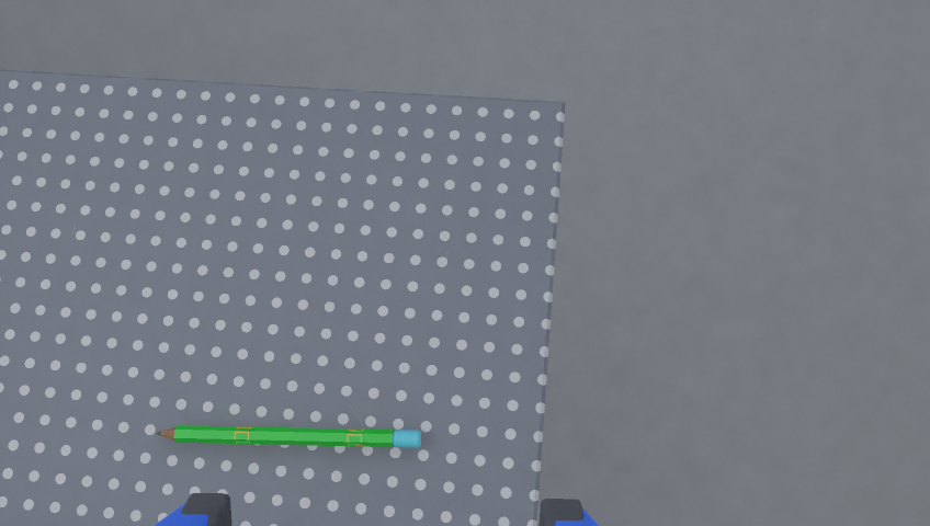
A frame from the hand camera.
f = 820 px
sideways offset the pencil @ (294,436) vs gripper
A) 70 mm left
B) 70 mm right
A) 70 mm left
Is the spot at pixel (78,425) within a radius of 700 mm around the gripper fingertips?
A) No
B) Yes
B) Yes
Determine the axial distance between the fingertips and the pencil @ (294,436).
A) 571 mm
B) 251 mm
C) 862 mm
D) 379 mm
B) 251 mm
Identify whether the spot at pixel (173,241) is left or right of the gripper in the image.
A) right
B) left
B) left
